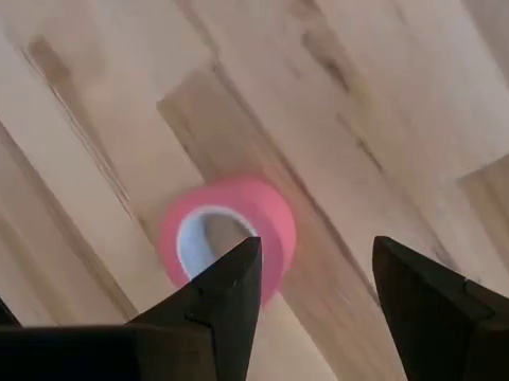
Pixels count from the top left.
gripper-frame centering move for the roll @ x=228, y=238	4.1 cm to the left / 2.7 cm down
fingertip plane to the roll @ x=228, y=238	5.8 cm
